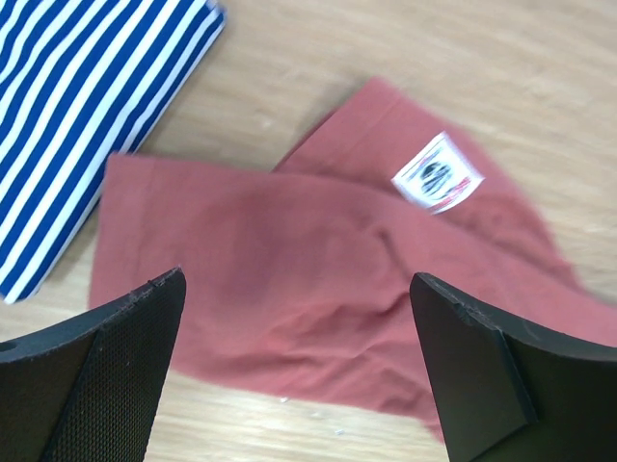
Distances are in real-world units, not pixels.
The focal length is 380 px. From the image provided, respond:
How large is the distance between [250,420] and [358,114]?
0.680 feet

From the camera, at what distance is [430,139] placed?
0.25m

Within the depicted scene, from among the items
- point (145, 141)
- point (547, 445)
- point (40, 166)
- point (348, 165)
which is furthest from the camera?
point (348, 165)

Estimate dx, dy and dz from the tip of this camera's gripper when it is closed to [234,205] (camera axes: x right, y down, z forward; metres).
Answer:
(-0.042, -0.035, 0.081)

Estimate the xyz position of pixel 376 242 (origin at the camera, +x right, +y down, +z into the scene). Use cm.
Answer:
(4.3, 0.6, 24.6)

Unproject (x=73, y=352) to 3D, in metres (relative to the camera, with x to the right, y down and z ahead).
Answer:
(-0.048, 0.024, 0.076)

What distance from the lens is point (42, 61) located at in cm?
18.4

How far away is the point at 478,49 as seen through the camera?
0.824 ft

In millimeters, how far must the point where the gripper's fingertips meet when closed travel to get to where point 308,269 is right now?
92

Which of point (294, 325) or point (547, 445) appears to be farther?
point (294, 325)

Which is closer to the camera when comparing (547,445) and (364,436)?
(547,445)

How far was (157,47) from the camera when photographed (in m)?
0.19

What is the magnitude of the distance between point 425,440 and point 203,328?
173 mm

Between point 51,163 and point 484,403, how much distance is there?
213 mm

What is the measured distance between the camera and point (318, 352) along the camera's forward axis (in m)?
0.25

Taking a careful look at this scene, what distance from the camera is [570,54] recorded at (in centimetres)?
26.3

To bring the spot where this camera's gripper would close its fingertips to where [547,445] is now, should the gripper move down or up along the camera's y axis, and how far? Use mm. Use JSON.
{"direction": "down", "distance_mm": 22}

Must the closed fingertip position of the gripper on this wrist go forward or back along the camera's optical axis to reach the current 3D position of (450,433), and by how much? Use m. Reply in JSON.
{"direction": "back", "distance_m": 0.037}

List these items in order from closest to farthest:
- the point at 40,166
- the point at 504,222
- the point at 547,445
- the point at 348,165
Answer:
the point at 547,445
the point at 40,166
the point at 348,165
the point at 504,222

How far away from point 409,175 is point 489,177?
0.06m

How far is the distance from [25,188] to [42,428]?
0.544ft

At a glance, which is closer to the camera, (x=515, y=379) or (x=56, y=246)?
(x=515, y=379)

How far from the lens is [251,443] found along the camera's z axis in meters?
0.24

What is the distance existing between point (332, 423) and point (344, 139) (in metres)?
0.19

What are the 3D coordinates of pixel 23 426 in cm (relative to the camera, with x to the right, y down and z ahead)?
(-4.8, 3.2, 6.3)

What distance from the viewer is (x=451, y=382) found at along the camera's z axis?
110mm

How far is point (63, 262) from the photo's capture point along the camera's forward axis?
0.22m
